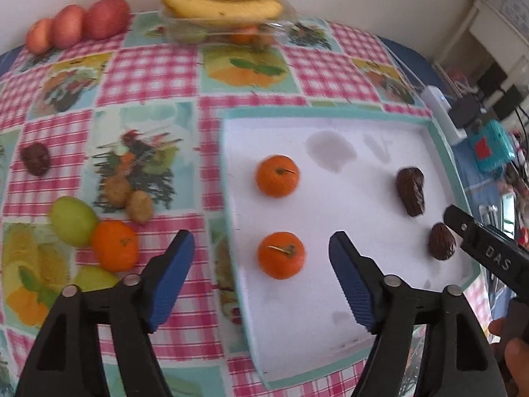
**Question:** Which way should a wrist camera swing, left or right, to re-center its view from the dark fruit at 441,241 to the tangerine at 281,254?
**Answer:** Left.

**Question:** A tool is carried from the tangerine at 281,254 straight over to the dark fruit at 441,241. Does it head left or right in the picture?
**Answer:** Right.

